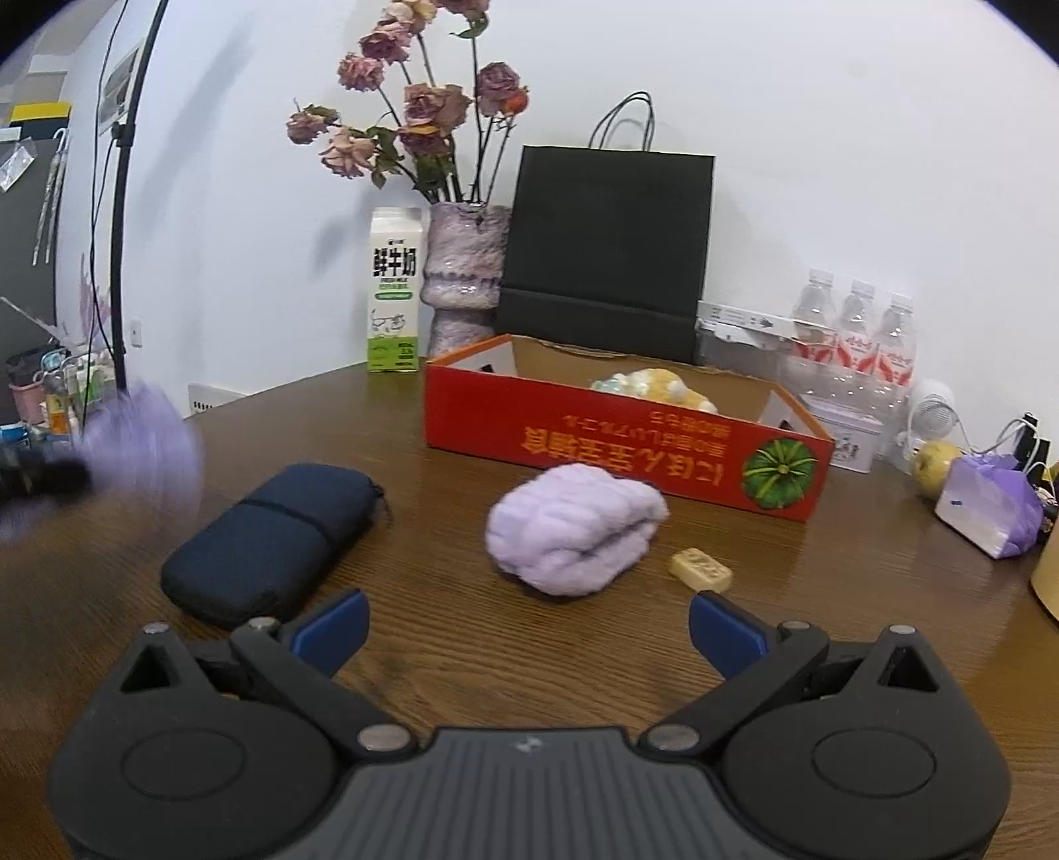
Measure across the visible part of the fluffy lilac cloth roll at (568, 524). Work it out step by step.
True size ~ 8.0 cm
Edges: (509, 492), (638, 562)
Apparent size = sqrt((638 - 509)**2 + (562 - 492)**2) = 147 px
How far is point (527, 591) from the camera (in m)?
0.244
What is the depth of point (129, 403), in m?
0.177
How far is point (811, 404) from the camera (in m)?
0.484
